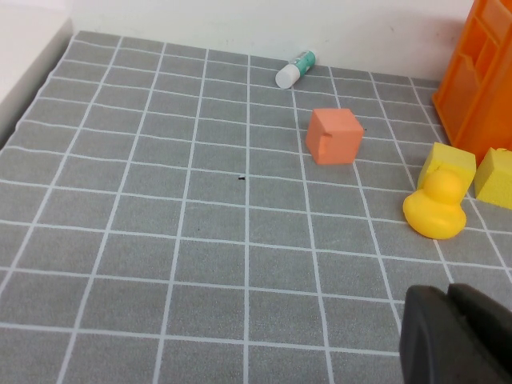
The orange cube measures 52 millimeters across.
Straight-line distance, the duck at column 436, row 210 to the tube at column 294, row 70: 239 millimeters.
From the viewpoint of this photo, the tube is 537 millimeters away.
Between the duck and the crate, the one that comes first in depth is the duck.
